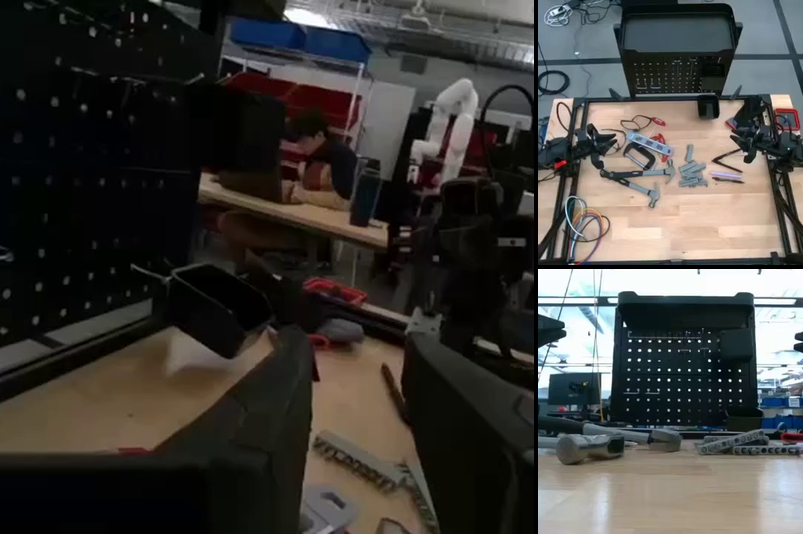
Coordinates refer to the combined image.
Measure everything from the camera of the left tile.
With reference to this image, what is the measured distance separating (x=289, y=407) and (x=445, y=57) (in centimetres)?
468.3

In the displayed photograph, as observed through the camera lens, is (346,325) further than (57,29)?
Yes

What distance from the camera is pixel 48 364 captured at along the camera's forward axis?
462mm

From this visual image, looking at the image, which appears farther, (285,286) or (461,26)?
(461,26)

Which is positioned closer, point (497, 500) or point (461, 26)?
point (497, 500)

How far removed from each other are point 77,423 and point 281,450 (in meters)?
0.384

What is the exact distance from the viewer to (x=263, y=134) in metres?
0.549

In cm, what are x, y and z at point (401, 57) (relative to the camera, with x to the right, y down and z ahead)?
(119.9, -186.9, 418.1)

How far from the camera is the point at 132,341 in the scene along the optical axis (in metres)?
0.565

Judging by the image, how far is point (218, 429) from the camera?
64 millimetres

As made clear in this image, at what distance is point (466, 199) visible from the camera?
0.567 m

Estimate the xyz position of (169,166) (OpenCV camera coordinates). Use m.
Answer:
(-0.115, -0.120, 0.592)

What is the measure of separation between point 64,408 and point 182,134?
33.9cm

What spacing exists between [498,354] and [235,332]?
0.434m

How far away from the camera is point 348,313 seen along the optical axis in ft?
2.567

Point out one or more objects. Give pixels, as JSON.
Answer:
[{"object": "person", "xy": [316, 148]}]

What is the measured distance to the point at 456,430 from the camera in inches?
2.90

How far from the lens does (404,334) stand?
73.3 cm
